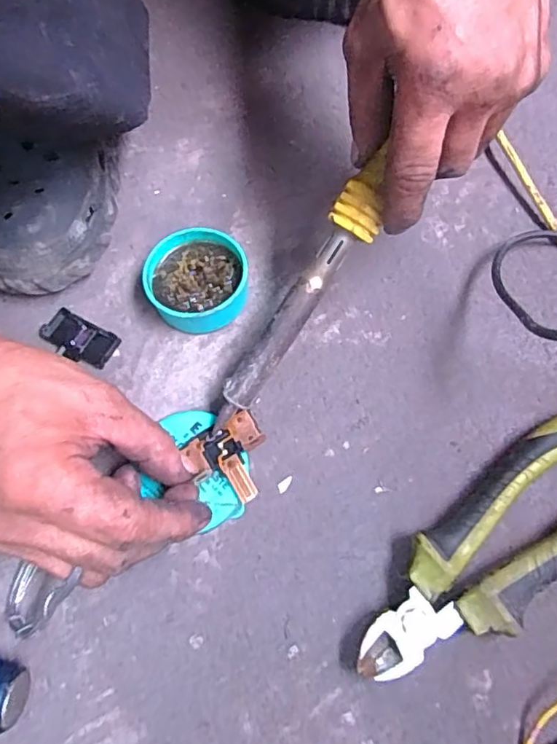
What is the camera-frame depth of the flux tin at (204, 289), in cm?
35.0
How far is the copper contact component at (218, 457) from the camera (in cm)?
30.5
